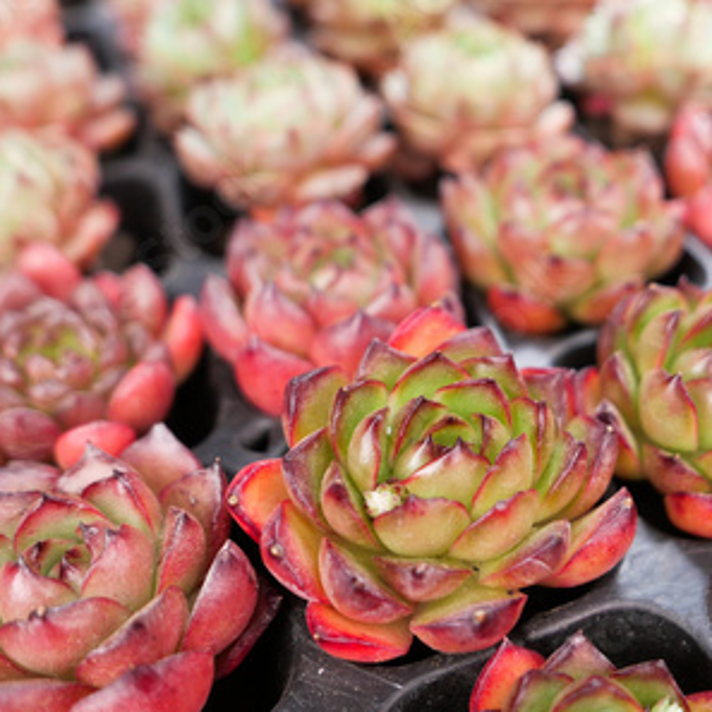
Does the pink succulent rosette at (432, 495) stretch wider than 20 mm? yes
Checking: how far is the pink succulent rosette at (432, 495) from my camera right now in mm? 165 mm
